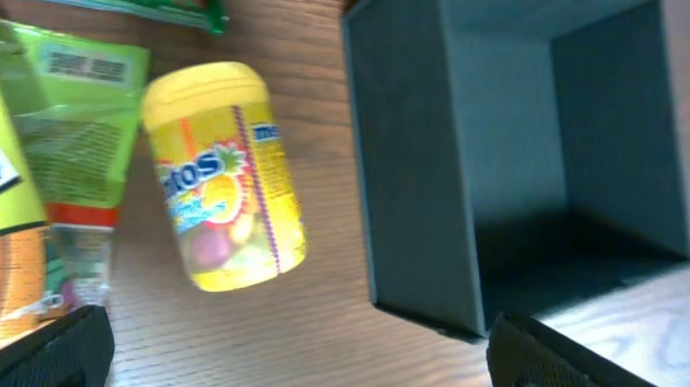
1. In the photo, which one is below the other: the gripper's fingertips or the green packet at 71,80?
The gripper's fingertips.
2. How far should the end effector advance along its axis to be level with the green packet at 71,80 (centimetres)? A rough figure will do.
12 centimetres.
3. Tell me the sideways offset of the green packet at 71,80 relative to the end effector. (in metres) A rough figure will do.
Left 0.10 metres.
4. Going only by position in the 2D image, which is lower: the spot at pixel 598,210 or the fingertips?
The fingertips.
